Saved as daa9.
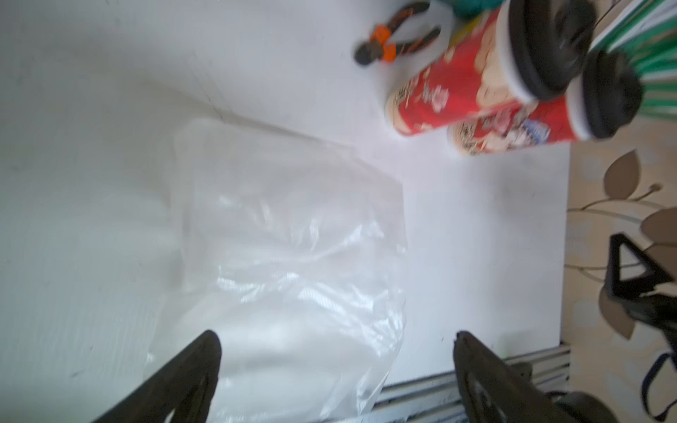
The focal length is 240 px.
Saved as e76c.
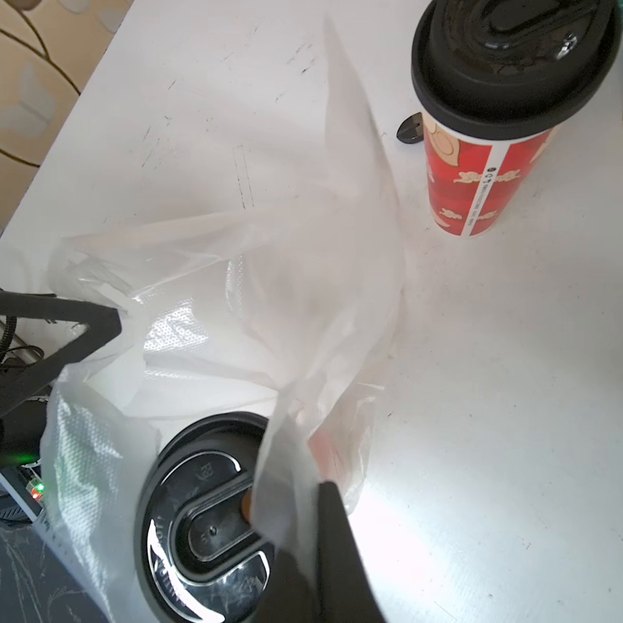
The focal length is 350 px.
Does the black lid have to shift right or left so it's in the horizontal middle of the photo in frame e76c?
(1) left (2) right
1
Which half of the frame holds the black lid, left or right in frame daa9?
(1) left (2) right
2
